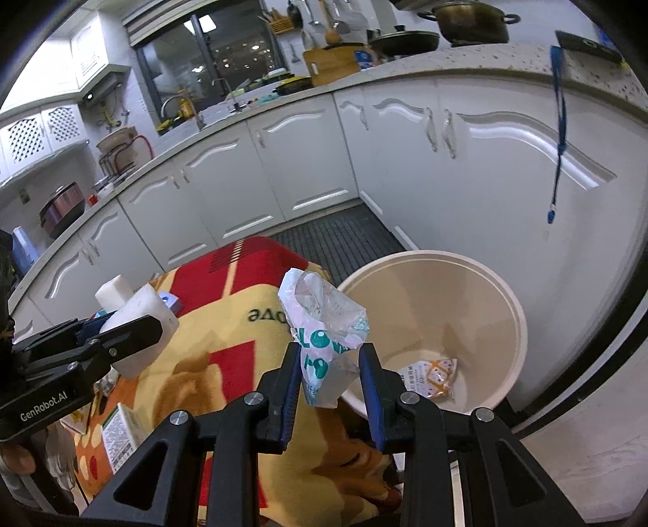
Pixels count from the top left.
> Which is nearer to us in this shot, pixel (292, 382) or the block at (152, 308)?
pixel (292, 382)
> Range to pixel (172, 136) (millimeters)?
about 1331 mm
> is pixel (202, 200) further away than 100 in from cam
no
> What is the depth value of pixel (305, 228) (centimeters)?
about 142.9 cm
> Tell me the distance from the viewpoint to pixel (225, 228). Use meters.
about 1.390 m
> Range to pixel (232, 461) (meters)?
about 0.049 m
